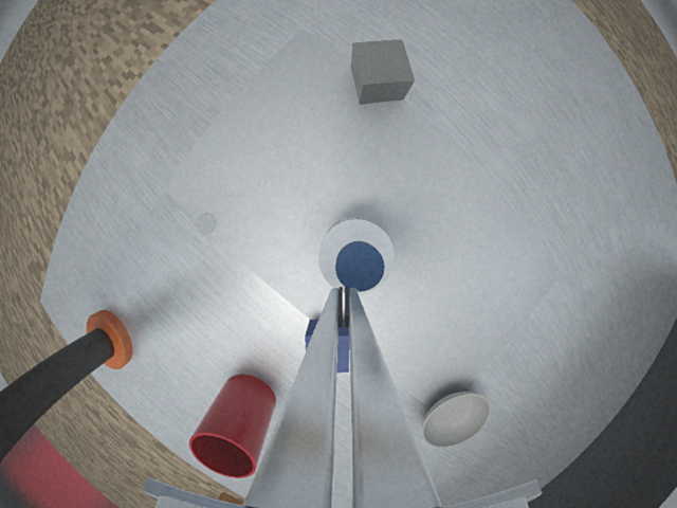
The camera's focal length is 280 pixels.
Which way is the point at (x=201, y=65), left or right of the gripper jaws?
Left
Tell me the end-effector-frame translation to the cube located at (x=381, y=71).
3.3 cm to the right, 14.4 cm up, 12.8 cm forward
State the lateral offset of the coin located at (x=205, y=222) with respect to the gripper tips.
14.9 cm to the left
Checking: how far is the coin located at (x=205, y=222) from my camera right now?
27.3 cm
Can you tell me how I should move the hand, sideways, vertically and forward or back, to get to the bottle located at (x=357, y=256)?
0.8 cm to the right, 1.5 cm up, 1.6 cm forward
